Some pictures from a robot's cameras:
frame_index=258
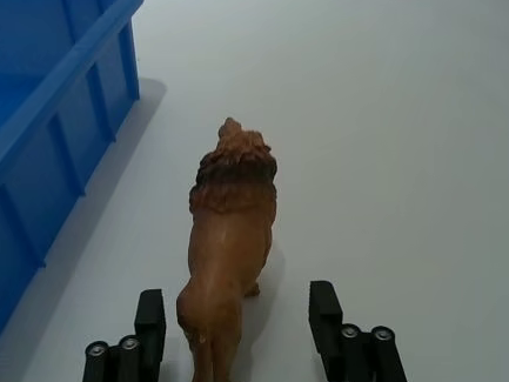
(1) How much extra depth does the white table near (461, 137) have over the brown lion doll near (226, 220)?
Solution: 5.1 inches.
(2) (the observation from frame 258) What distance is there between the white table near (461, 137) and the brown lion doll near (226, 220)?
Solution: 7.6 inches.
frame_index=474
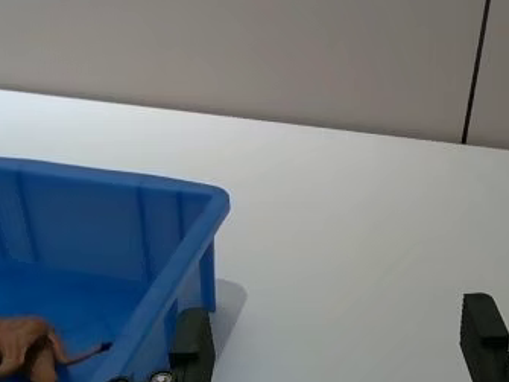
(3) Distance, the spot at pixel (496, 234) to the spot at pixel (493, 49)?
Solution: 7.0 inches.
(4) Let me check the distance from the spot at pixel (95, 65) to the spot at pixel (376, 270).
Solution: 14.9 inches.
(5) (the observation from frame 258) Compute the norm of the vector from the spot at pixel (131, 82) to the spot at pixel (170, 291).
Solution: 5.9 inches.
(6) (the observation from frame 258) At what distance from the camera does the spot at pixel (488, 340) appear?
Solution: 7.8 inches.
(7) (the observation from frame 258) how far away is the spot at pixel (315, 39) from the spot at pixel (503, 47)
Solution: 5.9 inches.
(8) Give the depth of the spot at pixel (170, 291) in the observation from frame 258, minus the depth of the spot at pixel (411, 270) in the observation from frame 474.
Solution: -7.0 inches.
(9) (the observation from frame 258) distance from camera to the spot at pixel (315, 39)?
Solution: 14.9 inches.
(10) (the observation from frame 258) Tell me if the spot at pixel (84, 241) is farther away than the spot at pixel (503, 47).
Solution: No.
